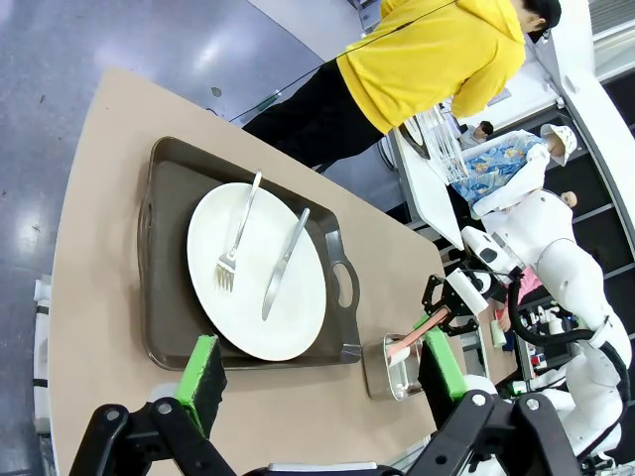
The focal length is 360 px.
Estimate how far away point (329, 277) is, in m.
0.640
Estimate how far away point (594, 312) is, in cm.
42.8
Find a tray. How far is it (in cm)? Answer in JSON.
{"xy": [184, 173], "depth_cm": 45.7}
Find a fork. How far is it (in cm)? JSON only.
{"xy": [225, 265], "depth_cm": 45.0}
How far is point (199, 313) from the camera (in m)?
0.405
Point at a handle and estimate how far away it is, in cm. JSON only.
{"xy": [259, 174], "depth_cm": 52.1}
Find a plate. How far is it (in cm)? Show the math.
Position in the image: (281, 337)
Edge pixels: (214, 189), (298, 355)
Span in pixels = sqrt((298 - 214)^2 + (355 - 189)^2) = 186 px
Physical span ≈ 25.3 cm
Depth = focal length * physical span / span in pixels = 360 * 25.3 / 186 = 49.0 cm
